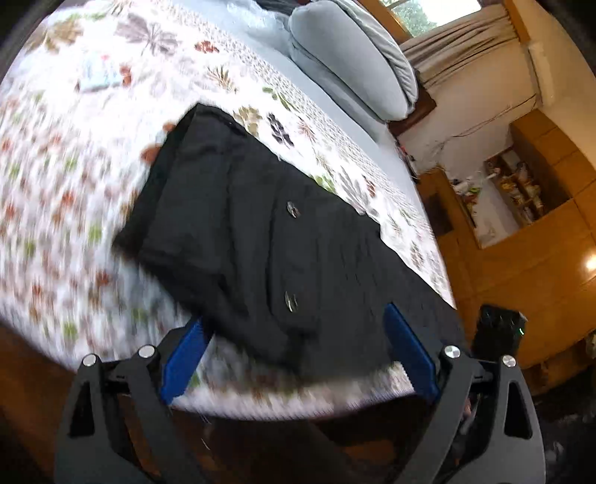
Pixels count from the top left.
Q1. Can you tell how far the surface at (420, 263) is from the camera?
Options: 1490 mm | 682 mm
A1. 682 mm

Q2. Judging from the image, how far is the black pants at (283, 238) from the surface at (272, 118)?
Options: 955 mm | 1707 mm | 534 mm | 299 mm
A2. 299 mm

Q3. Estimate depth: the black pants at (283, 238).
Options: 442 mm | 206 mm | 2040 mm | 950 mm
A3. 206 mm

Q4. What distance separates the surface at (365, 188) from the camera?
Options: 291 mm | 426 mm | 913 mm | 624 mm
A4. 624 mm

Q5. Are the camera and the surface at (493, 213) separated by more than 820 mm?
Options: Yes | No
A5. Yes

Q6. Depth of the surface at (255, 331) from the viewer?
Options: 95 mm | 159 mm
A6. 159 mm

Q7. Compute the norm of the vector from the surface at (410, 157) to the surface at (420, 263).
Options: 1130 mm | 2047 mm | 623 mm
A7. 2047 mm

